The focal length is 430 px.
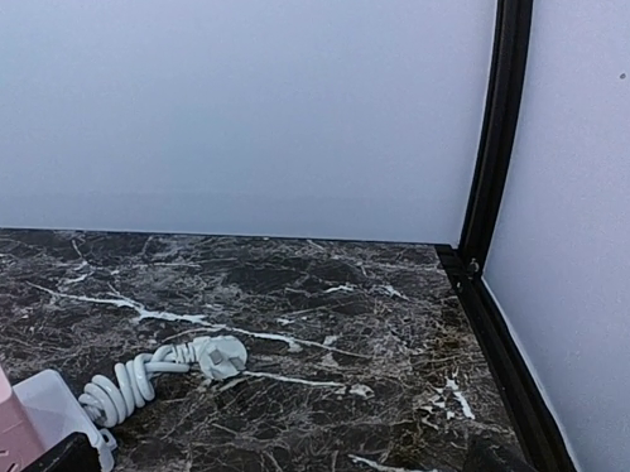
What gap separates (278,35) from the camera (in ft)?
1.342

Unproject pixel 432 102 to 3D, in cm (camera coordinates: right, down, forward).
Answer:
(12.9, -14.4, 44.5)

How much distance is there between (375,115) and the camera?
45.0 centimetres

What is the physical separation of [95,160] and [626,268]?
0.533m

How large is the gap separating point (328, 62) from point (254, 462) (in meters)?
0.371

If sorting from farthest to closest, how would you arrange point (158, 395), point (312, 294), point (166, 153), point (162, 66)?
1. point (166, 153)
2. point (162, 66)
3. point (312, 294)
4. point (158, 395)

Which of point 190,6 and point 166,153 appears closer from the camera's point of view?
point 190,6

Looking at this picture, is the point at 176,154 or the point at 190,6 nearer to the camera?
the point at 190,6

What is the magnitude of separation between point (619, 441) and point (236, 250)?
38.9 cm

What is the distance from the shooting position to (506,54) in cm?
39.9

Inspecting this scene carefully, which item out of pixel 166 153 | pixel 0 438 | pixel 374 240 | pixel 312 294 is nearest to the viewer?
pixel 0 438

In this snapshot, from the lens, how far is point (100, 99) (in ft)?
1.400

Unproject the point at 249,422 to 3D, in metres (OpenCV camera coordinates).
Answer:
(-0.040, 0.118, 0.255)

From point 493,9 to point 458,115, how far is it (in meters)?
0.127

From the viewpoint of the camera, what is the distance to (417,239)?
1.708 feet

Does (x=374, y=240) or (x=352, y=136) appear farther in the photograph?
(x=374, y=240)

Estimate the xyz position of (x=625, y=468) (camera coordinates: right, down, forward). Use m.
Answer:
(0.215, 0.154, 0.213)

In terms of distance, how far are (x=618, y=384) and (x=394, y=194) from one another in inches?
12.44

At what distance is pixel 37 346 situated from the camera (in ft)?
0.948

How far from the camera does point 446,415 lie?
26.7cm

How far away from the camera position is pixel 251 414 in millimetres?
261

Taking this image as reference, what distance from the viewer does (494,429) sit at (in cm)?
25.5

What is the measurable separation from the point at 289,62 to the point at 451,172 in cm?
21.9
